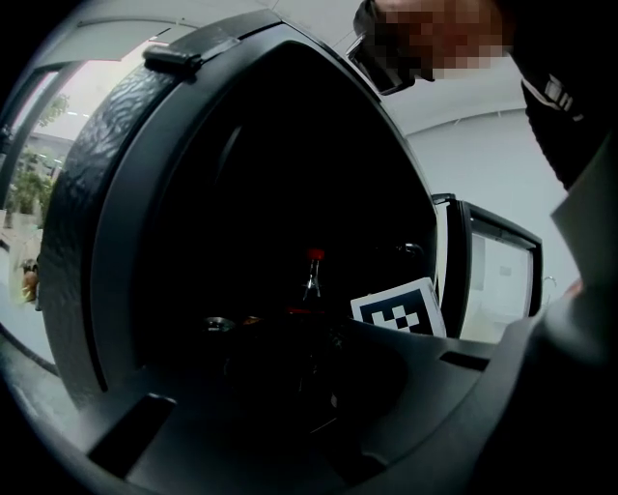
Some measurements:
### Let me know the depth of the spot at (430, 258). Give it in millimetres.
212

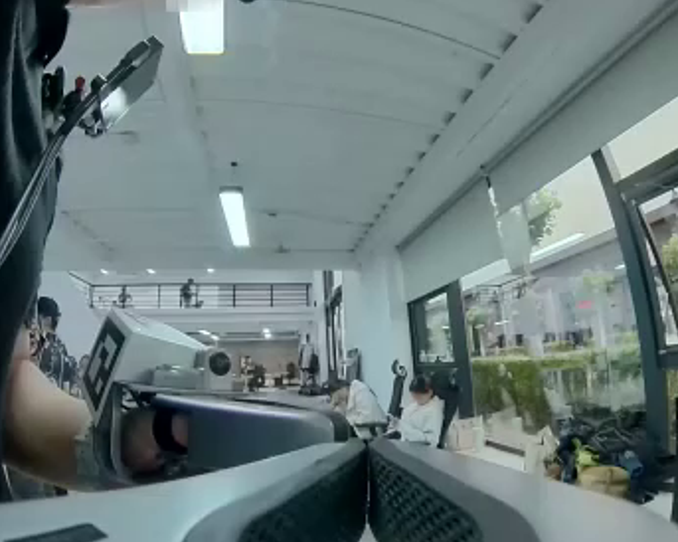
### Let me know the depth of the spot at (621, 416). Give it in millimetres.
1045

